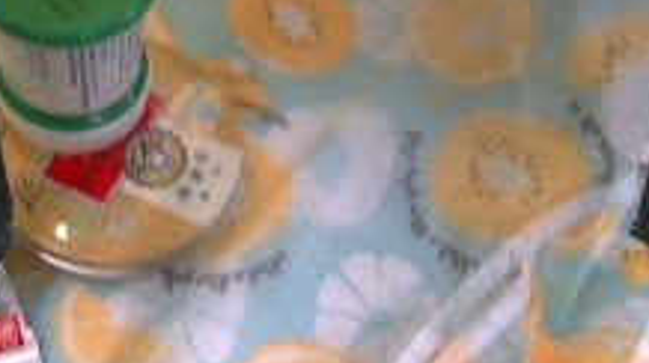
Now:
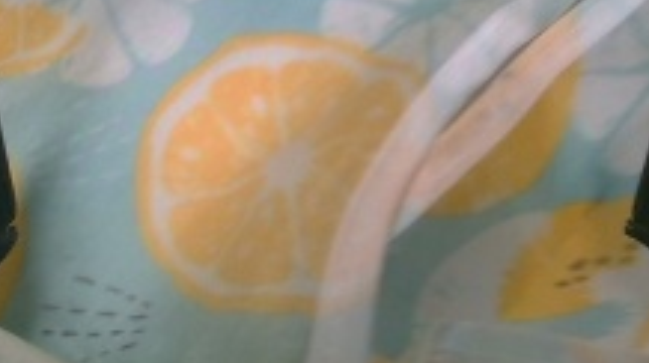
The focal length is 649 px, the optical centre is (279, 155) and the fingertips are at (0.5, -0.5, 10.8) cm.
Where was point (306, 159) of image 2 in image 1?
out of view
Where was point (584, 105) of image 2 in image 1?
out of view
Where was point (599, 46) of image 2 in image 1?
[482, 351]
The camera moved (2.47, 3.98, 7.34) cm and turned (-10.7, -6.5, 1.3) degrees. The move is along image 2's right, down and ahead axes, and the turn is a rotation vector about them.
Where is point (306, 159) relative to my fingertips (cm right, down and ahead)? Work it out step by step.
Match in image 1: out of view, so can't triangulate
Depth by eye ~ 10.8 cm
Right of the camera = (x - centre x) * depth / focal length = (306 - 279) * 10.8 / 649 = 0.4 cm
Down from the camera = (y - centre y) * depth / focal length = (159 - 155) * 10.8 / 649 = 0.1 cm
Offset = (right, down, depth) - fingertips = (0.4, 0.1, 10.8) - (0.5, -0.5, 10.8) = (-0.1, 0.6, 0.0) cm
Between the fingers? yes
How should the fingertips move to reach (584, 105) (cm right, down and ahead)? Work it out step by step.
Match in image 1: out of view, so can't triangulate
Depth by eye ~ 11.6 cm
Right of the camera = (x - centre x) * depth / focal length = (584 - 279) * 11.6 / 649 = 5.5 cm
Down from the camera = (y - centre y) * depth / focal length = (105 - 155) * 11.6 / 649 = -0.9 cm
Offset = (right, down, depth) - fingertips = (5.5, -0.9, 11.6) - (0.5, -0.5, 10.8) = (5.0, -0.4, 0.8) cm
Between the fingers? no
